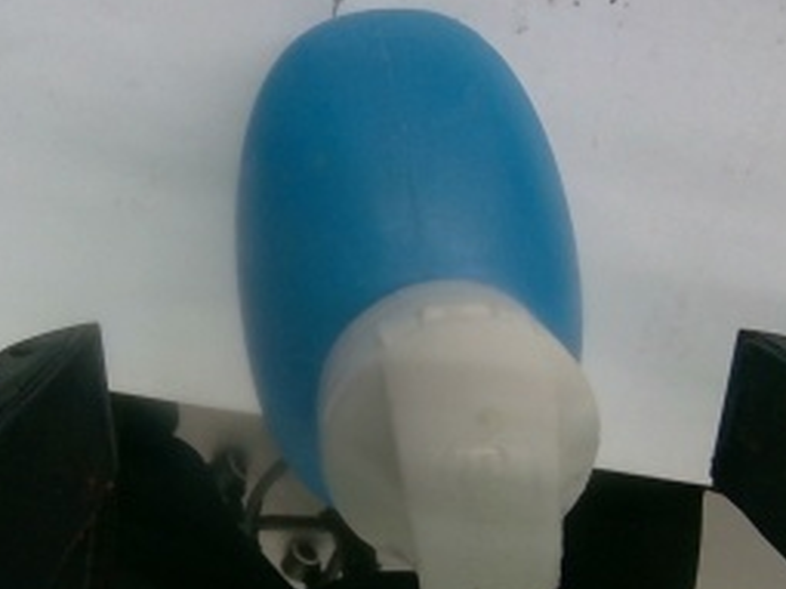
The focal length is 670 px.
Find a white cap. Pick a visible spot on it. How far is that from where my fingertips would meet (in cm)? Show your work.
Where the fingertips would meet: at (402, 353), depth ≈ 11.4 cm
White cap: at (460, 430), depth ≈ 6.6 cm
Ahead = object depth - fingertip depth = 6.6 - 11.4 = -4.8 cm
Right of the fingertips ≈ 0.2 cm
Down from the fingertips ≈ 0.4 cm
Straight-line distance = sqrt(ahead^2 + right^2 + down^2) = sqrt((-4.8)^2 + 0.2^2 + 0.4^2) = 4.8 cm
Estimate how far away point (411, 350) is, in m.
0.070
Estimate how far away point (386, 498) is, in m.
0.070
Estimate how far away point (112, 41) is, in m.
0.217
